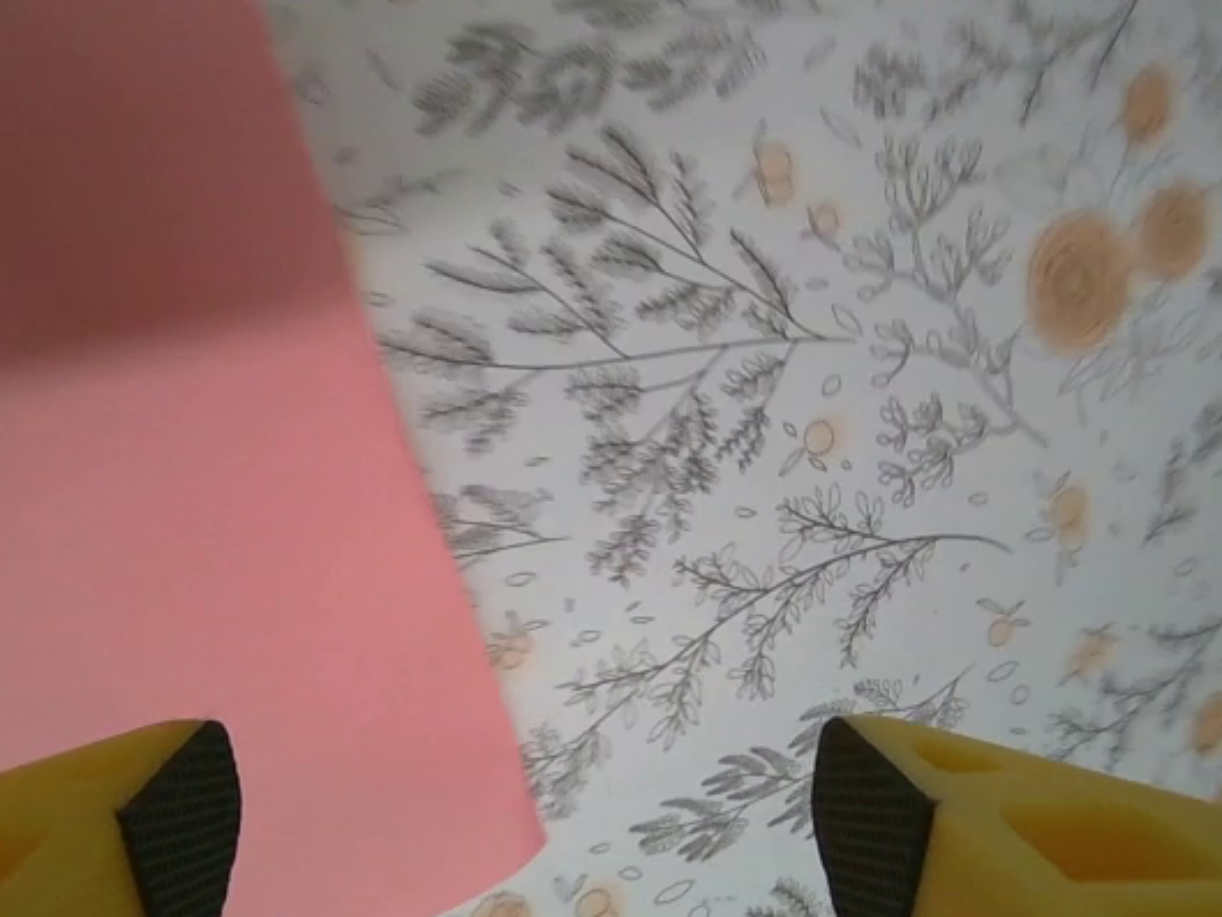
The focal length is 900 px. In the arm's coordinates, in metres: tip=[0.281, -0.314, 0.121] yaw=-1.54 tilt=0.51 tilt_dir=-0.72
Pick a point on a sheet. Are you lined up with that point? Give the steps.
Sheet: at (569, 8)
Going straight down, the gripper lands at: (344, 552)
Gap right in the image ≈ 0.053 m
Gap up in the image ≈ 0.117 m
Image right, in the arm's axes = (cos(yaw), sin(yaw)) = (cos(-1.54), sin(-1.54)) = (0.031, -1.000)
Image up, in the arm's axes = (-sin(yaw), cos(yaw)) = (1.000, 0.031)
Move = gap right × image right + gap up × image up = 0.053 × (0.031, -1.000) + 0.117 × (1.000, 0.031) = (0.119, -0.049) m
New position = tip + move = (0.281, -0.314) + (0.119, -0.049) = (0.400, -0.363) m
Distance to move = √(0.119² + (-0.049)²) = 0.129 m
Lined up (within 0.02 m)? 0.129 ≥ 0.02, so no
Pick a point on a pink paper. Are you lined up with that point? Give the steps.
Pink paper: at (70, 349)
Going straight down, the gripper lands at: (344, 552)
Gap right in the image ≈ -0.051 m
Gap up in the image ≈ 0.045 m
Image right, in the arm's axes = (cos(yaw), sin(yaw)) = (cos(-1.54), sin(-1.54)) = (0.031, -1.000)
Image up, in the arm's axes = (-sin(yaw), cos(yaw)) = (1.000, 0.031)
Move = gap right × image right + gap up × image up = -0.051 × (0.031, -1.000) + 0.045 × (1.000, 0.031) = (0.043, 0.052) m
New position = tip + move = (0.281, -0.314) + (0.043, 0.052) = (0.324, -0.262) m
Distance to move = √(0.043² + 0.052²) = 0.067 m
Lined up (within 0.02 m)? 0.067 ≥ 0.02, so no
